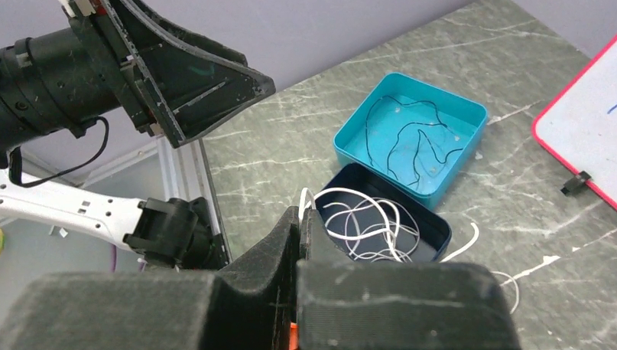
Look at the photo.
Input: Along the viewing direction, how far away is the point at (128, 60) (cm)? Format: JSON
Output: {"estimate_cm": 19.8}
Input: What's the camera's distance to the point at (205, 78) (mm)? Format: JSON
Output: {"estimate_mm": 222}
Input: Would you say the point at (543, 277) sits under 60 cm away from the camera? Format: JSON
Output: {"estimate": true}
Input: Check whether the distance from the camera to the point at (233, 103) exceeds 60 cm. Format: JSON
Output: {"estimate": false}
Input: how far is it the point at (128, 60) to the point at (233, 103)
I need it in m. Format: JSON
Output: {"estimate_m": 0.070}
